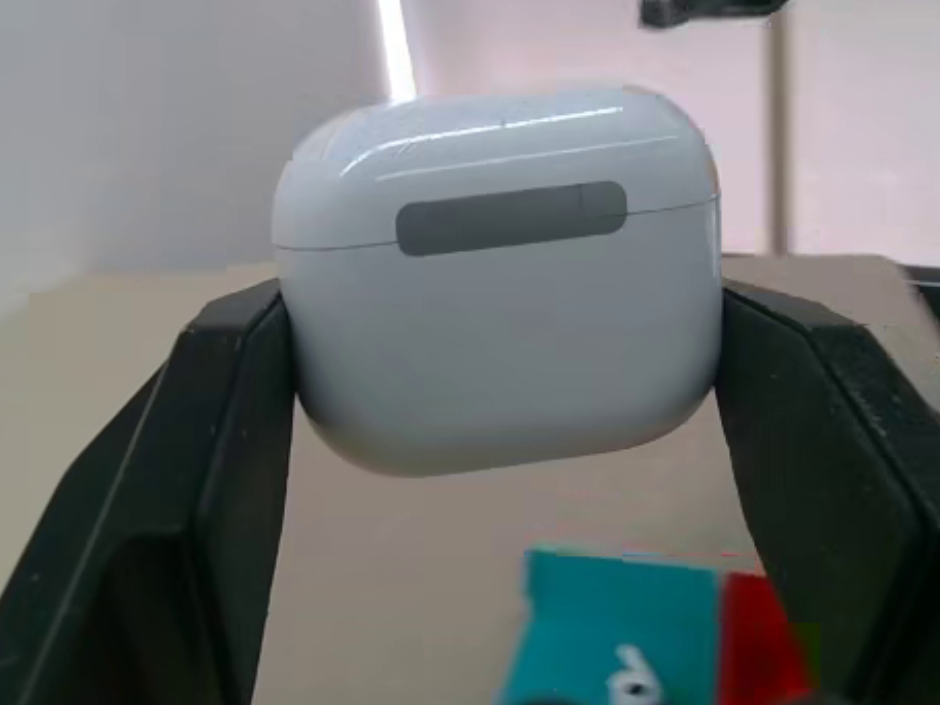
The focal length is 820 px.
Let's figure out how wide the white case is. Round it.
5cm
